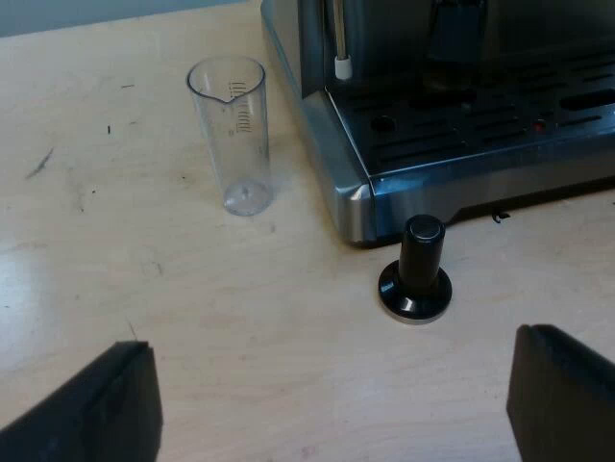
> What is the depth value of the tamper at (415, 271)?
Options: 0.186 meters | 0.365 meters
0.365 meters
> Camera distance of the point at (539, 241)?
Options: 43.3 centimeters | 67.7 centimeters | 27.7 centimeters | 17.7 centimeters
43.3 centimeters
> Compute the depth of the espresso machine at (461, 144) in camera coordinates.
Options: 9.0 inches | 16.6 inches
16.6 inches
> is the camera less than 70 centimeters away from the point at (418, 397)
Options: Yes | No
Yes
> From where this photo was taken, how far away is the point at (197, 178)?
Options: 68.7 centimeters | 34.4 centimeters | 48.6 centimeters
48.6 centimeters
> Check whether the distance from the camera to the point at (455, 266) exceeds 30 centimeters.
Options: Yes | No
Yes
